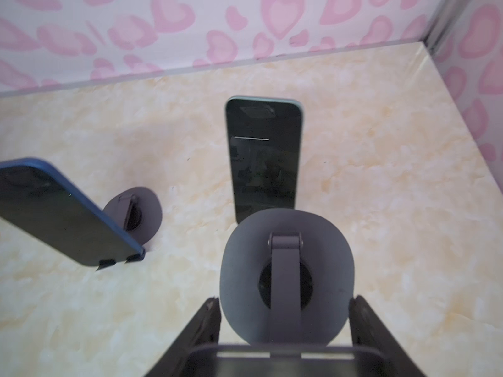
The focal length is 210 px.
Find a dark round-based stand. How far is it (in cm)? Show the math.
Position in the image: (264, 259)
Opposite edges: (220, 276), (354, 276)
Size in pixels = 354 - 220 = 134 px
Physical size ~ 8.3 cm
Depth = focal length * physical size / size in pixels = 210 * 8.3 / 134 = 13.0 cm
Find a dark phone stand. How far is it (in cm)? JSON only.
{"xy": [134, 210], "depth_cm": 29.2}
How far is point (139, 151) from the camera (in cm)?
33.1
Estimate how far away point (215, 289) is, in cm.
26.0
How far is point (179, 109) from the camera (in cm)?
35.8
